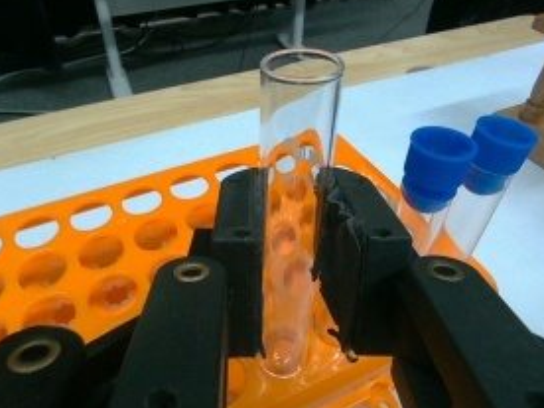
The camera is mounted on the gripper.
(1) depth from camera for the orange rack located at (32, 269)
In inches, please.
Solution: approx. 6.5 inches
(2) Estimate the camera's range to the surface at (180, 129). In inches, please.
Solution: approx. 12.4 inches
(3) How far does the camera sit from the surface at (332, 44)? In inches, please.
Solution: approx. 73.9 inches
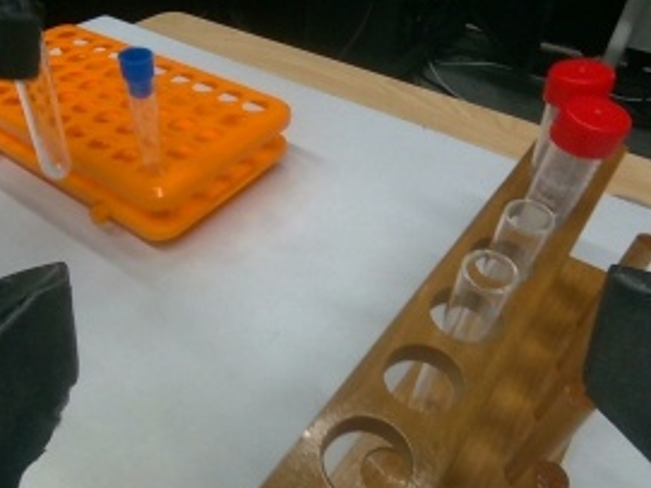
(4) depth from camera for the surface at (258, 58)
In inches, please.
Solution: approx. 21.4 inches
(5) Estimate the camera's range to the wooden rack located at (368, 460). In inches, please.
Solution: approx. 8.0 inches
(6) How far does the camera sit from the surface at (642, 417)? In inches, please.
Solution: approx. 3.1 inches
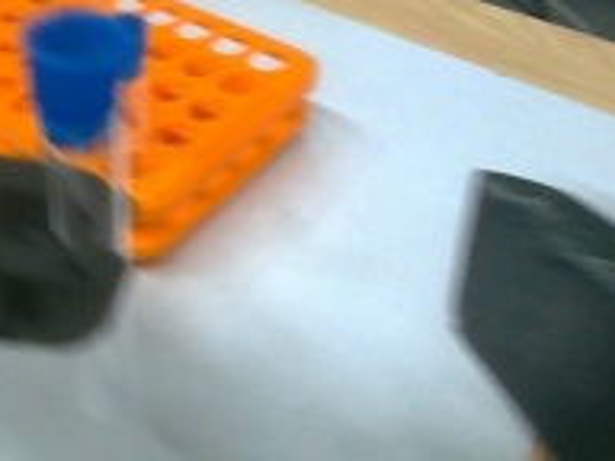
(7) depth from camera for the orange rack located at (187, 100)
In inches, please.
Solution: approx. 11.8 inches
(8) Estimate the camera's range to the blue cap located at (81, 100). In inches, please.
Solution: approx. 4.0 inches
(9) How far does the camera sit from the surface at (222, 440)? In inches, please.
Solution: approx. 9.9 inches
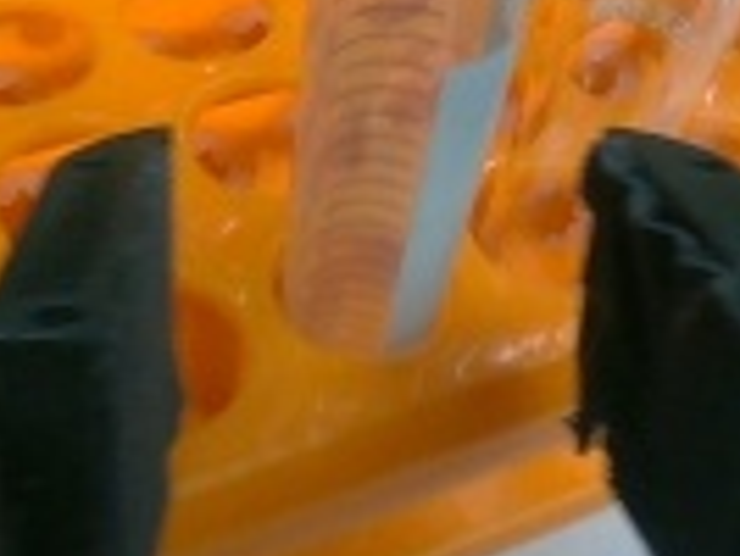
(10) depth from camera for the surface at (625, 319)
In inches, please.
Solution: approx. 3.6 inches
(11) Estimate the camera's range to the surface at (58, 358). In inches, please.
Solution: approx. 2.8 inches
(12) How far does the camera sit from the surface at (459, 325)? In inches, please.
Solution: approx. 4.8 inches
